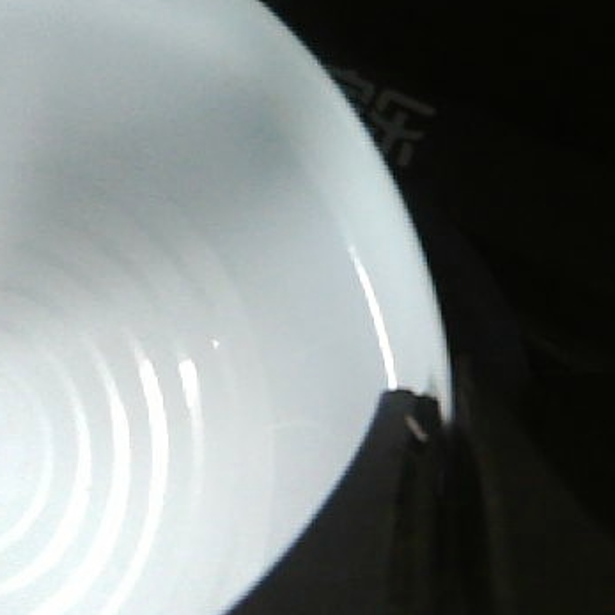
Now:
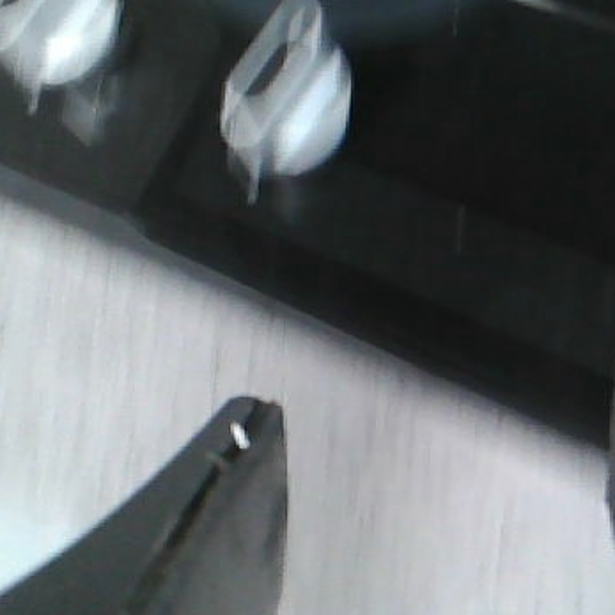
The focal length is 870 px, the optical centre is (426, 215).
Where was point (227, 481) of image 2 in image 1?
on the gripper
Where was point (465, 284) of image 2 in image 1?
out of view
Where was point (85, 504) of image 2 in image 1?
out of view
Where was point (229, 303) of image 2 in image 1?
out of view
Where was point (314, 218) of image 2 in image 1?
out of view
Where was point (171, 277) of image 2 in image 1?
out of view
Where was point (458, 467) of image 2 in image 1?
out of view
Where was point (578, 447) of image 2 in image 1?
out of view
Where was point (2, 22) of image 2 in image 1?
out of view
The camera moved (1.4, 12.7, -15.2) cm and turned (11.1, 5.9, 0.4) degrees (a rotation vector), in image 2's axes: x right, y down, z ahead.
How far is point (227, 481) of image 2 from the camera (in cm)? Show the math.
Same point in image 1: it moves with the camera, so can't triangulate
Estimated depth ≈ 9.1 cm
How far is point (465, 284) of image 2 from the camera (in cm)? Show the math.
Same point in image 1: out of view, so can't triangulate
Estimated depth ≈ 28.4 cm
